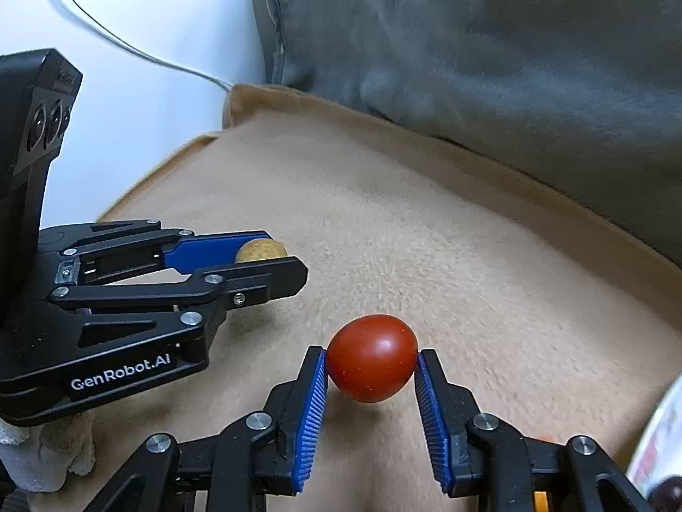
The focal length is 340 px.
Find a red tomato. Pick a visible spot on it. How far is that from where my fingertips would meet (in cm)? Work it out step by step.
Where the fingertips would meet: at (370, 366), depth ≈ 12.9 cm
Red tomato: at (372, 352), depth ≈ 10.5 cm
Ahead = object depth - fingertip depth = 10.5 - 12.9 = -2.4 cm
Right of the fingertips ≈ 0.1 cm
Down from the fingertips ≈ -1.1 cm
Distance = √(ahead² + right² + down²) = √((-2.4)² + 0.1² + (-1.1)²) = 2.6 cm
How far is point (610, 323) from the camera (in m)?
0.148
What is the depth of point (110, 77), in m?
0.196
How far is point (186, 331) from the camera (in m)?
0.087
